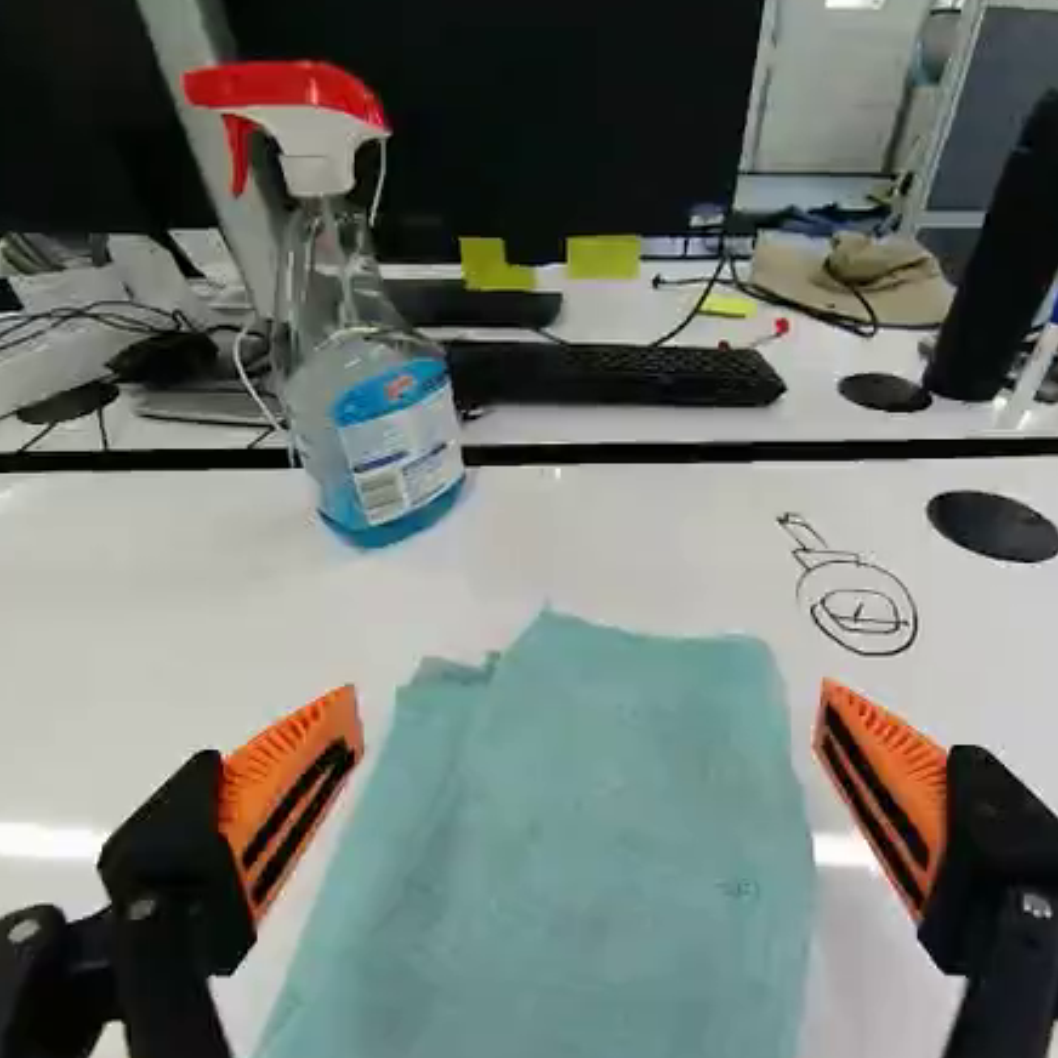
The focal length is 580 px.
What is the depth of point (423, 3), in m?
0.401
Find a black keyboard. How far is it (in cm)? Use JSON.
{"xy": [491, 370], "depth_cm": 56.7}
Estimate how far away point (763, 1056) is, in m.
0.198
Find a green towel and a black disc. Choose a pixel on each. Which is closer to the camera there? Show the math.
Green towel: pixel (561, 925), depth ≈ 22.3 cm
Black disc: pixel (986, 525), depth ≈ 43.4 cm
Compare the depths: 22.3 < 43.4
Answer: green towel
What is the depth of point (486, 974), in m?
0.208
